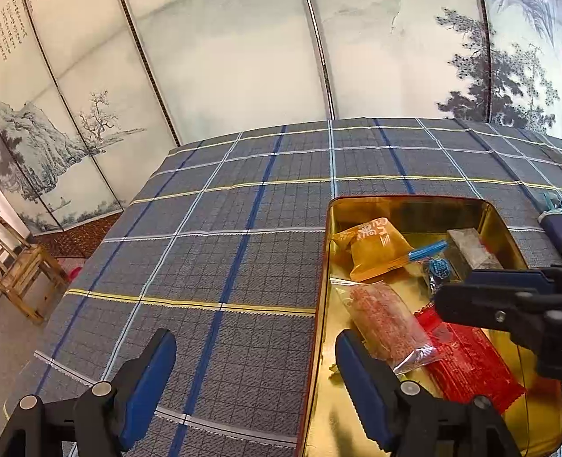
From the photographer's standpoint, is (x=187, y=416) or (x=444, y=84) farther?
(x=444, y=84)

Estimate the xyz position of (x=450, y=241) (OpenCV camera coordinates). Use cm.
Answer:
(16.4, 0.8, 22.9)

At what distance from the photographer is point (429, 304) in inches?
7.74

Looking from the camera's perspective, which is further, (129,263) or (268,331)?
(129,263)

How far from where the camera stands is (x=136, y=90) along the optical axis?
734 millimetres

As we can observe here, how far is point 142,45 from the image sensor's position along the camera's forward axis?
0.624m

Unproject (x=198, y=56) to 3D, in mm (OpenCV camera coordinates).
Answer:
(-218, -501, 652)

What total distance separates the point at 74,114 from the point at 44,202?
63.5 cm

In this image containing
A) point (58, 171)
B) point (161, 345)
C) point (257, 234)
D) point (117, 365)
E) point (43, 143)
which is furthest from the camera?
point (58, 171)

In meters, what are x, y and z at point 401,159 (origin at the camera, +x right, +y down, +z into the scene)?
(0.196, -0.116, 0.408)

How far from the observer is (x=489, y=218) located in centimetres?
22.2

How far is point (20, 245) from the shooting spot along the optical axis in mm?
1282

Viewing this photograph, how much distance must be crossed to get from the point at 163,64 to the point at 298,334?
2.708 ft

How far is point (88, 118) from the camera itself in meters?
0.839

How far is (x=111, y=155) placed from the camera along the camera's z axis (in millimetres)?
947

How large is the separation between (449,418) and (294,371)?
0.481 feet

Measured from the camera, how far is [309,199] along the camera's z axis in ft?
1.178

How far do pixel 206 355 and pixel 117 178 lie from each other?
1.093 m

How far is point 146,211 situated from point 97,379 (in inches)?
11.81

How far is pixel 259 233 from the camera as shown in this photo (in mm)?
323

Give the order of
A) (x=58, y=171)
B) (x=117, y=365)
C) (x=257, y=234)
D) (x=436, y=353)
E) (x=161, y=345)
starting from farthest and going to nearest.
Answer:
(x=58, y=171) → (x=257, y=234) → (x=117, y=365) → (x=436, y=353) → (x=161, y=345)

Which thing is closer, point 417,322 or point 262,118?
point 417,322

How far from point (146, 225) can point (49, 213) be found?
1.344m
